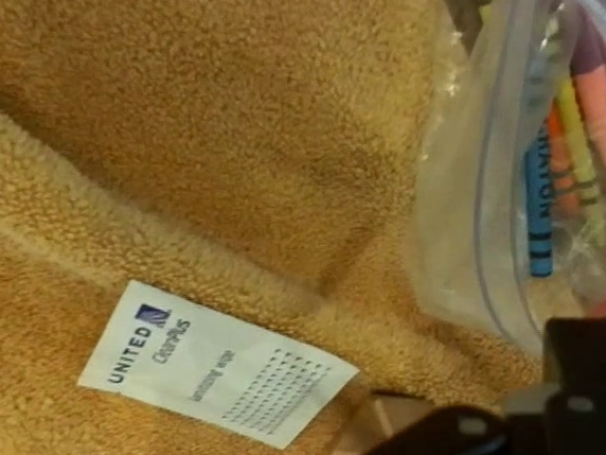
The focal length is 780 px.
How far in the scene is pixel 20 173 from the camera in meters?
0.24

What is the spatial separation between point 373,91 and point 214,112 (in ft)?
0.17

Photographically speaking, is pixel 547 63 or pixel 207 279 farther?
pixel 207 279

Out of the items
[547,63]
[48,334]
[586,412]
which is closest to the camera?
[586,412]

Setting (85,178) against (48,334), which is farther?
(48,334)

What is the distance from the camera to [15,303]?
0.28 m

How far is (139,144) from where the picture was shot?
0.27 metres

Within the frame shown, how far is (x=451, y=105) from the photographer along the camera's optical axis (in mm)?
252

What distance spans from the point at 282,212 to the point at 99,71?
0.07 m

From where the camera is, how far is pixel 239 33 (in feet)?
0.82

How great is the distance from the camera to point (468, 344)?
0.946 feet

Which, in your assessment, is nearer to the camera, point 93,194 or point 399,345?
point 93,194

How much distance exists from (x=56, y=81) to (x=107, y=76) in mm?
15

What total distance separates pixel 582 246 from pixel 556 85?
0.190 feet

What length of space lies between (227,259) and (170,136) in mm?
44

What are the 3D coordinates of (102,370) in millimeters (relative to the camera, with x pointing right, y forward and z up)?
(-69, 288, -51)

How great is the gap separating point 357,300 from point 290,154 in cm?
6.0

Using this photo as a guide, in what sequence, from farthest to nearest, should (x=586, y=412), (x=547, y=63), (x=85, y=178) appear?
(x=85, y=178)
(x=547, y=63)
(x=586, y=412)

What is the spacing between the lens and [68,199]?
24.6 cm

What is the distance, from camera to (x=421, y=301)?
278mm

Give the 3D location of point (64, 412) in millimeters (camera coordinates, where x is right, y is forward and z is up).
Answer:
(-84, 295, -66)

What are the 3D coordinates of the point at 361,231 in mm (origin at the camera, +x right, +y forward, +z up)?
(21, 274, -1)

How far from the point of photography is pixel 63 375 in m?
0.29
